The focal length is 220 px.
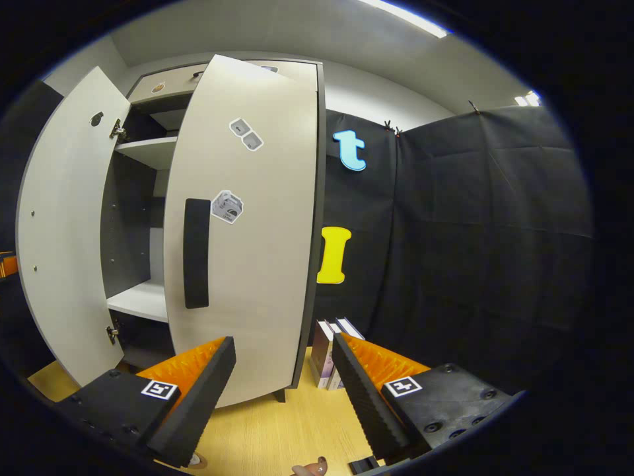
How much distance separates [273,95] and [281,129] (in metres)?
0.10

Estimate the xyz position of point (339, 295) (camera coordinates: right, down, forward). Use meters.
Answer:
(0.137, 0.361, 1.147)

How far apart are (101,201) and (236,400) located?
60.6 centimetres

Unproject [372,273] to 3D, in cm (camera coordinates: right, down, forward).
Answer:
(33.0, 23.0, 119.8)

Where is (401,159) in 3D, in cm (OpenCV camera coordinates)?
(55.7, -55.3, 118.1)

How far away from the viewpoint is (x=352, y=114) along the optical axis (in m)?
1.17

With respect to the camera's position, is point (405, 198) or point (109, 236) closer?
point (109, 236)

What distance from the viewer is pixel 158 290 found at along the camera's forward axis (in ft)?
1.48

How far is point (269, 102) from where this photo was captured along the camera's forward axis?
321mm

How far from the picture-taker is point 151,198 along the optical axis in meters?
0.51

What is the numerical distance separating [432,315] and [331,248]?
68.3cm

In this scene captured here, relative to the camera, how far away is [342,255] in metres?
1.14

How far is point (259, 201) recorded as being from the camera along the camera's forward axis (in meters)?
0.33

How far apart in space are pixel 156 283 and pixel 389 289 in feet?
3.79

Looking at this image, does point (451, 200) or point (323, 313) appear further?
point (323, 313)

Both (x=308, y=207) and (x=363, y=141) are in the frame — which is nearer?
(x=308, y=207)

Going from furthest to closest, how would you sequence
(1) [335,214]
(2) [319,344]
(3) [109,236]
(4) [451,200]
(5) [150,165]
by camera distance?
(1) [335,214]
(4) [451,200]
(2) [319,344]
(5) [150,165]
(3) [109,236]

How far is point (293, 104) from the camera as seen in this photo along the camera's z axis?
355mm

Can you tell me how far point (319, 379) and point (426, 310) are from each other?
0.67 m

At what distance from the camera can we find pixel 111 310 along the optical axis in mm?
301

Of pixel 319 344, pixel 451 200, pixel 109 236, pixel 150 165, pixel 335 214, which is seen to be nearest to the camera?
pixel 109 236

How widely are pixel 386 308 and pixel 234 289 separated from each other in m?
1.08

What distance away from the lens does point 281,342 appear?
384mm
